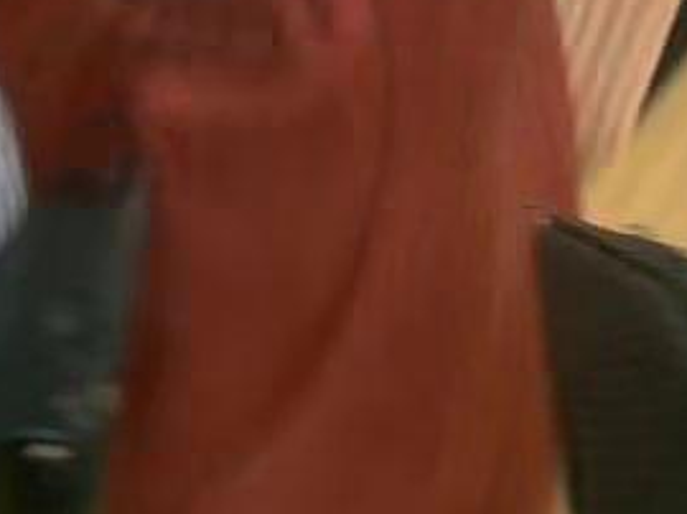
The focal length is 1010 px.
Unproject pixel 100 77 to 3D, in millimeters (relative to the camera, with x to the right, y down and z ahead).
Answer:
(-25, -18, 99)

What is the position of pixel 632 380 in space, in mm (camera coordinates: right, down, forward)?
(22, 9, 82)

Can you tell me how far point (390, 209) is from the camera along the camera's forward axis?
0.337 feet

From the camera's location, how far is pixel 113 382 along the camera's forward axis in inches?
2.62

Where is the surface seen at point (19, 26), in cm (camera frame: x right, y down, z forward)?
(-3.2, -2.3, 9.6)

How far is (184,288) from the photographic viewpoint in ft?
0.33

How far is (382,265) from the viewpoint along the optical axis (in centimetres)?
10.4

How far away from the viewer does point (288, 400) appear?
0.10 m

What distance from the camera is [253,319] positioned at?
4.06 inches

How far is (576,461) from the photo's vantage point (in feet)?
0.30

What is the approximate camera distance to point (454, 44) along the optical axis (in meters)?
0.10

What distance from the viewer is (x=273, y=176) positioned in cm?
10.0
